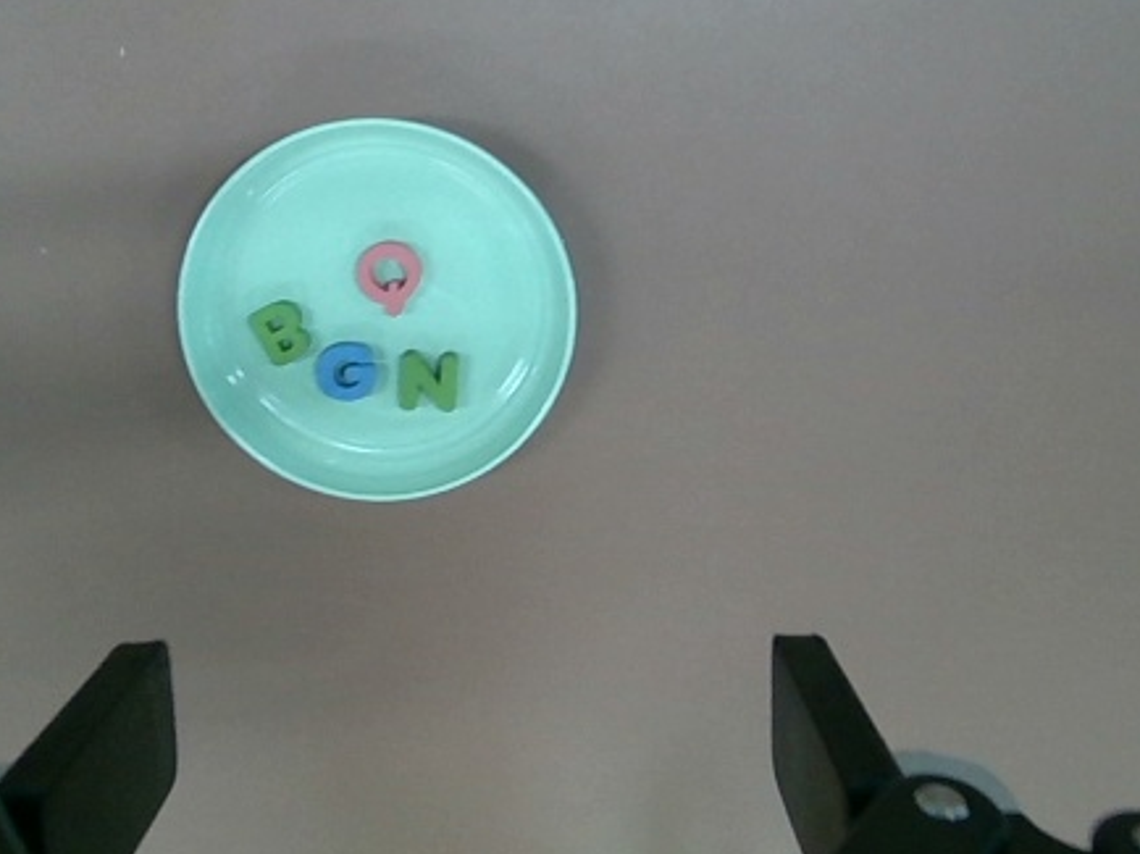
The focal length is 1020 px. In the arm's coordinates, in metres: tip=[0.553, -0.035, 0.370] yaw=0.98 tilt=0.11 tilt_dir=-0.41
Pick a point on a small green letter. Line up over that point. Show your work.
Small green letter: pixel (418, 379)
Where the gripper would land: (497, 245)
Offset right in the picture ≈ -0.043 m
Offset up in the picture ≈ -0.071 m
Picture right, in the arm's axes = (cos(yaw), sin(yaw)) = (cos(0.98), sin(0.98)) = (0.557, 0.830)
Picture up, in the arm's axes = (-sin(yaw), cos(yaw)) = (-0.830, 0.557)
Move = offset right × picture right + offset up × picture up = -0.043 × (0.557, 0.830) + (-0.071) × (-0.830, 0.557) = (0.035, -0.075) m
New position = tip + move = (0.553, -0.035) + (0.035, -0.075) = (0.588, -0.110) m
Length of the move = √(0.035² + (-0.075)²) = 0.083 m
Lined up to begin with (within 0.02 m)? 0.083 ≥ 0.02, so no
